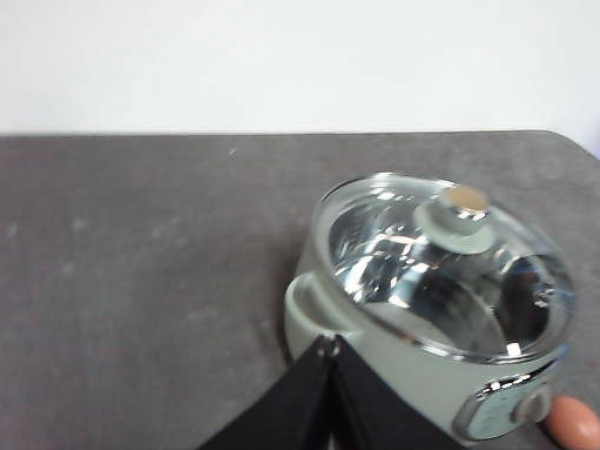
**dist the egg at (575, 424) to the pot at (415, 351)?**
About 22.0 cm.

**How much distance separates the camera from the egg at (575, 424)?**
Looks like 47.0 cm.

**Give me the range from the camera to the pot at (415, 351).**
Depth: 36.7 cm.

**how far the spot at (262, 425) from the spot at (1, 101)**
Around 73.2 cm.

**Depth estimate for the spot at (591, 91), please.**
Its depth is about 114.0 cm.

